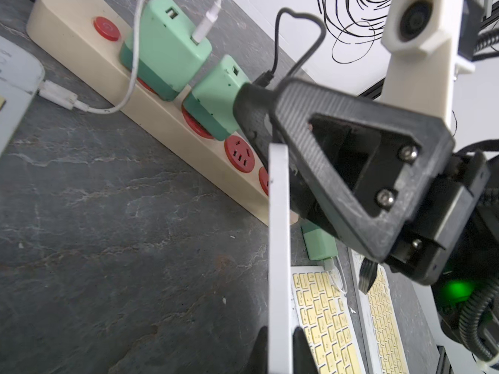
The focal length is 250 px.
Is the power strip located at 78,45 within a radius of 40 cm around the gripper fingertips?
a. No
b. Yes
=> b
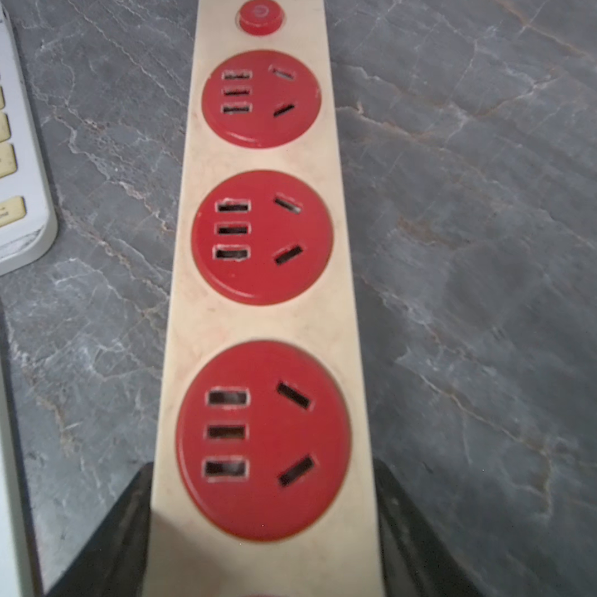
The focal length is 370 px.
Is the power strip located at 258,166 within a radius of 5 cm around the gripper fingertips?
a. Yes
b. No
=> b
